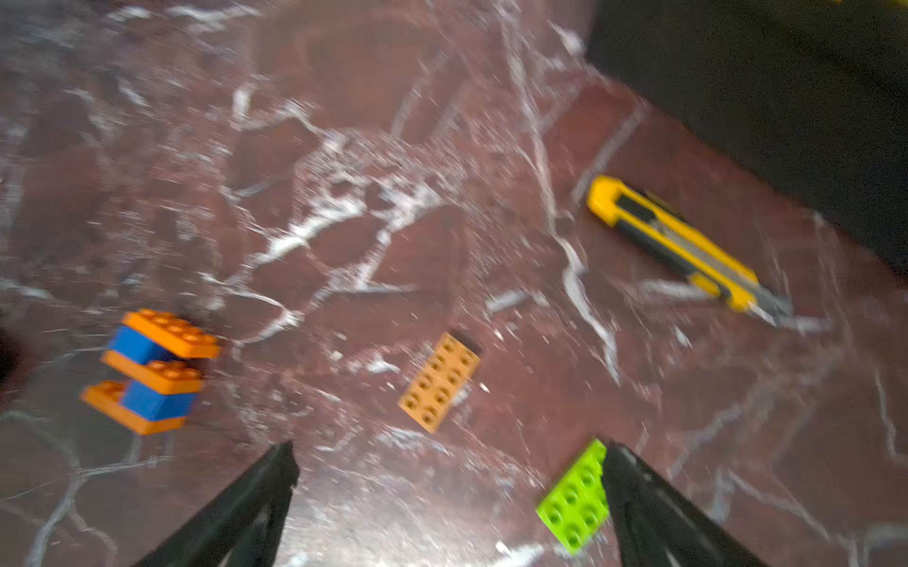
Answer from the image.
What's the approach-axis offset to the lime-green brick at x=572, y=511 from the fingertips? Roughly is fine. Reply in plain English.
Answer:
In the pointing direction, the distance still to close between the jaws and the lime-green brick at x=572, y=511 is 7 cm.
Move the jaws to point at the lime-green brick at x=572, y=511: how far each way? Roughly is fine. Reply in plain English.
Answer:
In the wrist camera view, aligning the jaws with the lime-green brick at x=572, y=511 takes a move of 8 cm to the right and 14 cm down.
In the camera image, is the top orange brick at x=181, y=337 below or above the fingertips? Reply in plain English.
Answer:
In the camera image, the top orange brick at x=181, y=337 is above the fingertips.
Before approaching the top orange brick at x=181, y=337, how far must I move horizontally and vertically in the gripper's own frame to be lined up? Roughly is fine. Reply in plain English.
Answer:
The alignment correction needed for the top orange brick at x=181, y=337 in the gripper's own frame is 22 cm to the left and 7 cm down.
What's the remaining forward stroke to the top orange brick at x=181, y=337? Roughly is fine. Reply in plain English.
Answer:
For the fingertips to be even with the top orange brick at x=181, y=337, the arm must advance 15 cm.
